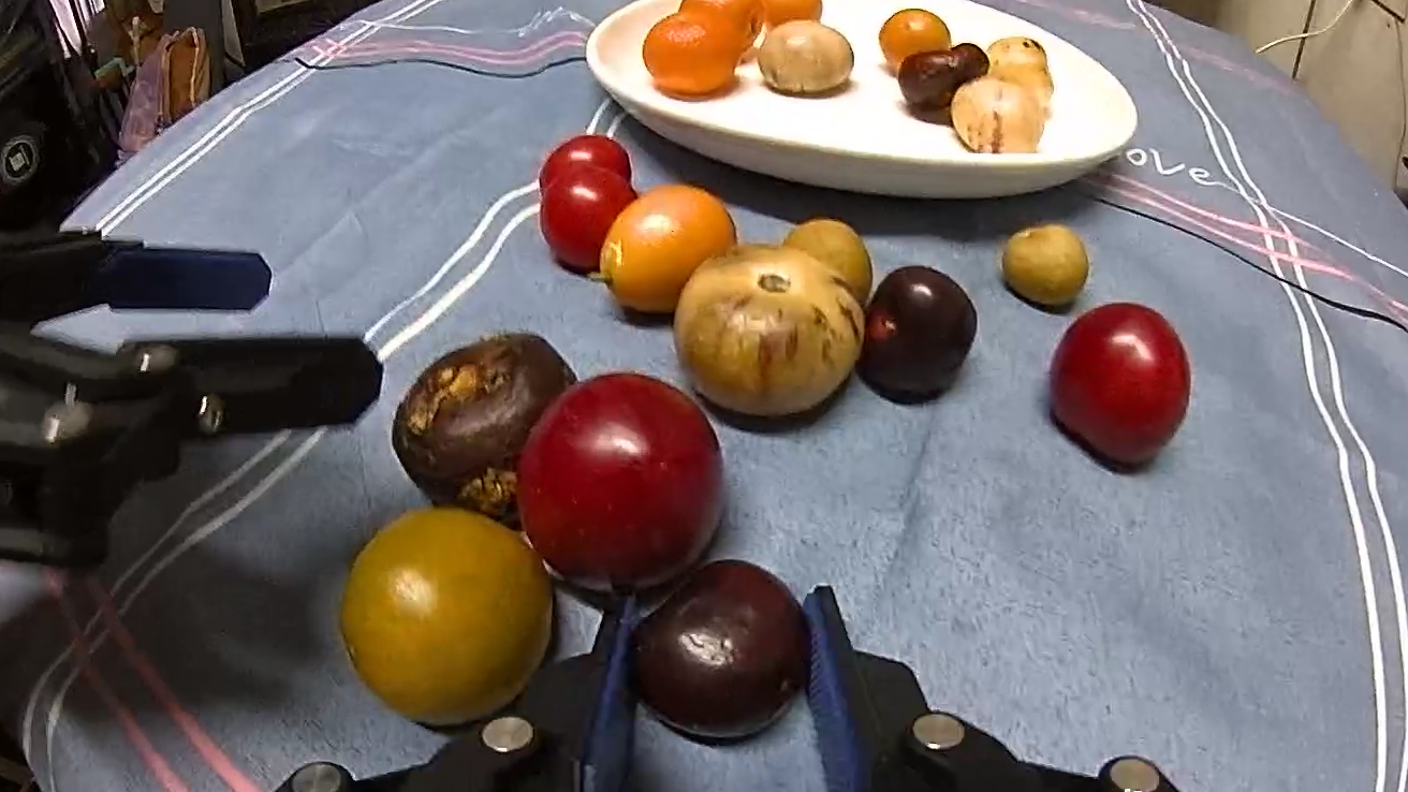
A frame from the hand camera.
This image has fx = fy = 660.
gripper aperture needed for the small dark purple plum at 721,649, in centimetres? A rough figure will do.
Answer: about 3 centimetres
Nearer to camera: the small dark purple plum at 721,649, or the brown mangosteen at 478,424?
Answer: the small dark purple plum
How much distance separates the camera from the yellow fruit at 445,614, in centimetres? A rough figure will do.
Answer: about 9 centimetres
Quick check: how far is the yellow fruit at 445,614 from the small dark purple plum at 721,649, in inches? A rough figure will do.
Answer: about 2 inches
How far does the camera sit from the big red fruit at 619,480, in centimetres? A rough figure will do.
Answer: about 11 centimetres
